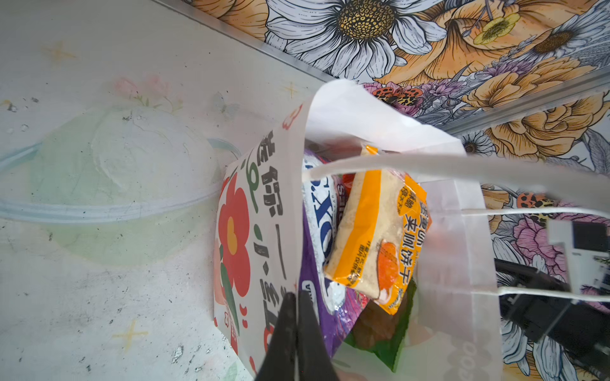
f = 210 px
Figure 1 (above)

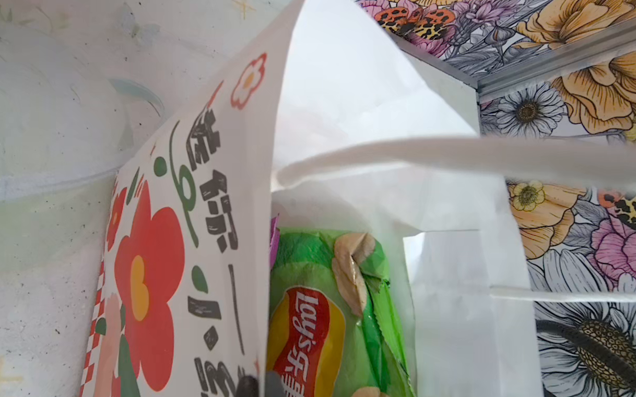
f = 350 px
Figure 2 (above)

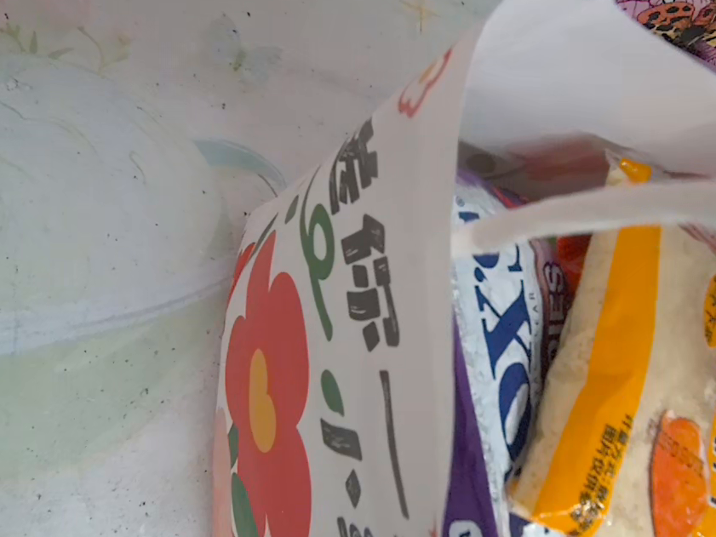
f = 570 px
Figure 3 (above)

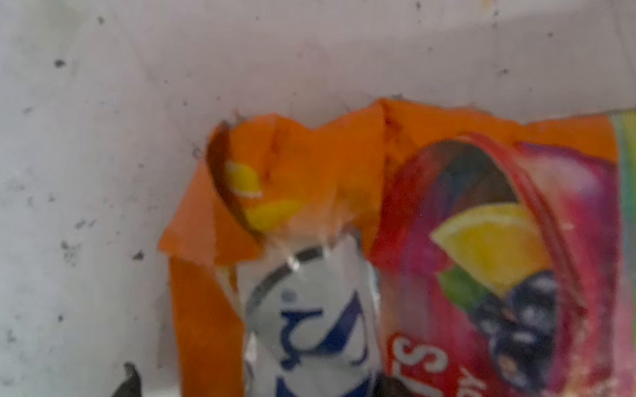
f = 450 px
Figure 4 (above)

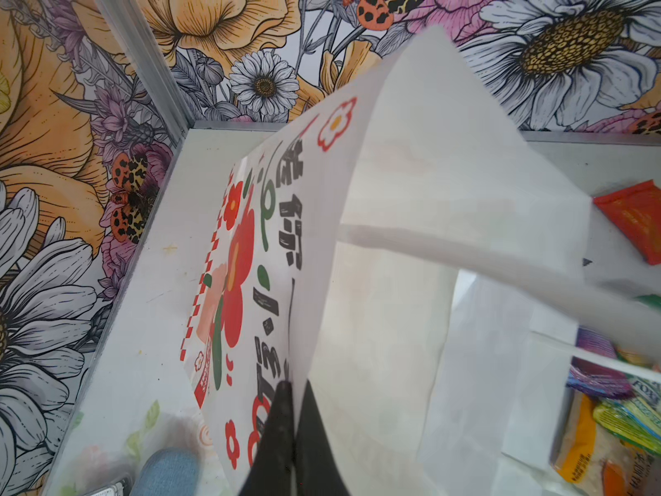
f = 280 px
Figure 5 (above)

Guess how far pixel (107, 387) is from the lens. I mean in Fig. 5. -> About 34.0 centimetres
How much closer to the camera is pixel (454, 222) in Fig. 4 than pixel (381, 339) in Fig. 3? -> 2.2 centimetres
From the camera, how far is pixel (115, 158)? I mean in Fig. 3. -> About 32.9 centimetres
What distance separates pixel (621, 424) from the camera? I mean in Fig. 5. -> About 33.7 centimetres
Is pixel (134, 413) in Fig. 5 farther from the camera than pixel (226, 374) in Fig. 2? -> Yes
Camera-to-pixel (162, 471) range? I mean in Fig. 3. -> About 31.3 centimetres
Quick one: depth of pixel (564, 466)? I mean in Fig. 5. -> About 32.7 centimetres
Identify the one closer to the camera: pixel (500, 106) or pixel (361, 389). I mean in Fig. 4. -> Pixel (361, 389)
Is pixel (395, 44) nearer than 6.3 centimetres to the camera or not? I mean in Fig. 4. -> No
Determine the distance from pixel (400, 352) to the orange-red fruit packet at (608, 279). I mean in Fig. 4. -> About 3.8 centimetres
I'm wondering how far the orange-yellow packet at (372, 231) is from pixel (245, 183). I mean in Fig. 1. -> About 8.9 centimetres
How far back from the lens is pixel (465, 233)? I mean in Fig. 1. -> About 18.5 centimetres
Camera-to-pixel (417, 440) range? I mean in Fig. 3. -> About 9.9 centimetres
